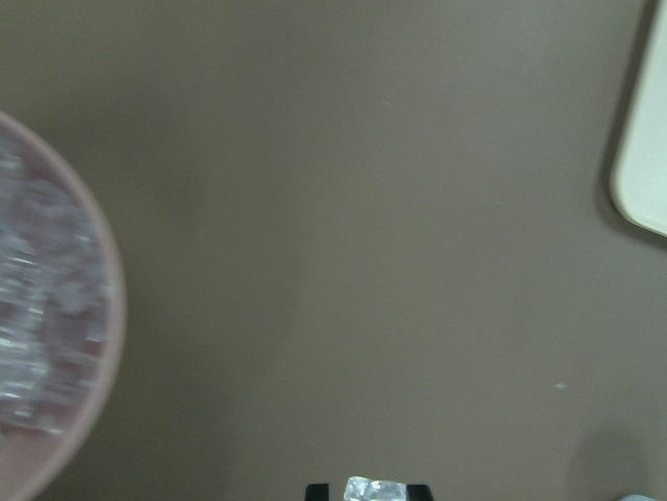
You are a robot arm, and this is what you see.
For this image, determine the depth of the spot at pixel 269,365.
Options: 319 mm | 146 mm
319 mm
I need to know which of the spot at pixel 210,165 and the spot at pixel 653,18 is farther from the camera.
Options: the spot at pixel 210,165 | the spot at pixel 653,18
the spot at pixel 653,18
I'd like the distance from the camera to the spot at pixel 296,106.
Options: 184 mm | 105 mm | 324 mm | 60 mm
324 mm
